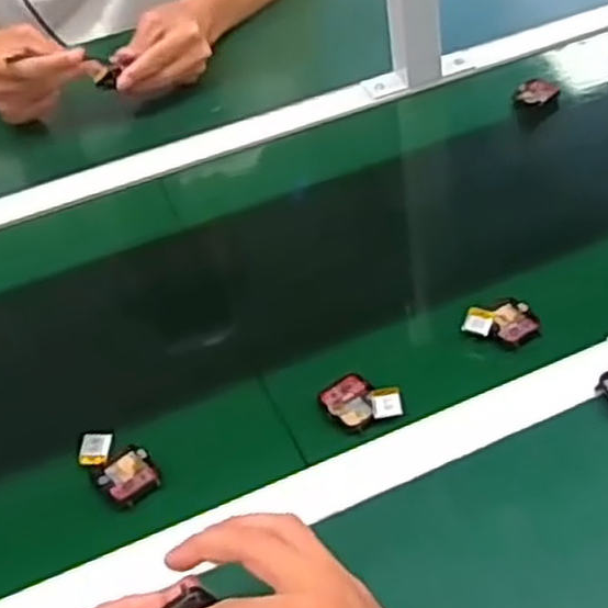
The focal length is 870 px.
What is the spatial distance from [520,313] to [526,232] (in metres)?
0.326

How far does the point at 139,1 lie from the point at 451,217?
488 millimetres

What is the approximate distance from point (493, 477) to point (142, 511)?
22.4 cm

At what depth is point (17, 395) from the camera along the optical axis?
131.7cm

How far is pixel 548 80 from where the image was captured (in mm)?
841

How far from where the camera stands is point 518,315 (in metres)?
0.633

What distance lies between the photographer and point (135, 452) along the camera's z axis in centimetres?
59.0

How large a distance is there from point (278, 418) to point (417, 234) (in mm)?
479

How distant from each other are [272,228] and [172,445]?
21.93 inches

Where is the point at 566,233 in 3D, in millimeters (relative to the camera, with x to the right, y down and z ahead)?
(283, -75, 910)

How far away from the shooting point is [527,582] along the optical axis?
48.4 centimetres

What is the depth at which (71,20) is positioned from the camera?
1129 millimetres

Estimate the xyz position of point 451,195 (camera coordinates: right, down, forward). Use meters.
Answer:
(0.169, -0.121, 0.976)

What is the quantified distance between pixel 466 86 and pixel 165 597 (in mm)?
604

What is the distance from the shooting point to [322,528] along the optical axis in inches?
20.73

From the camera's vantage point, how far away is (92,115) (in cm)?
118.8

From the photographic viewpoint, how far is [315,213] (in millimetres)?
1084

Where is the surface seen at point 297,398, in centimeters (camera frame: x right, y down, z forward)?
(-0.3, 6.8, 61.5)
